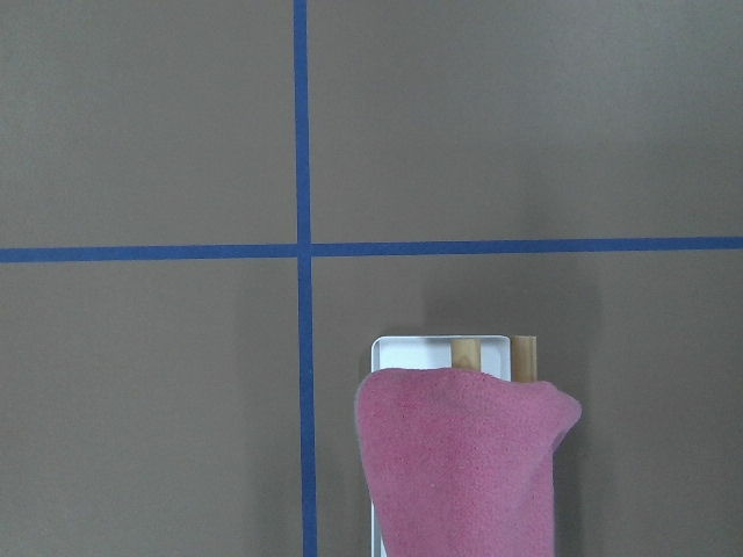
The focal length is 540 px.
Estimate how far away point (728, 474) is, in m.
0.417
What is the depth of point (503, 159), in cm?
42.4
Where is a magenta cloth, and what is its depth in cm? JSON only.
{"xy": [457, 443], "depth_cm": 26.3}
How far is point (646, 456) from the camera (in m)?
0.413
